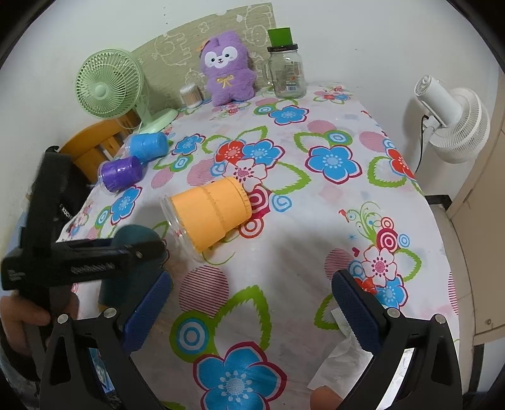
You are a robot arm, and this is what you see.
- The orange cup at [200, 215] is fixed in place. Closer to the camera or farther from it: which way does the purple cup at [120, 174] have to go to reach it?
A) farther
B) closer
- B) closer
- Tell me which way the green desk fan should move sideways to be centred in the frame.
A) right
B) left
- A) right
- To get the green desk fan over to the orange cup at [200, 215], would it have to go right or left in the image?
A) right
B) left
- A) right
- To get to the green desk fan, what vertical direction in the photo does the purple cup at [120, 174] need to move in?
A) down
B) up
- B) up
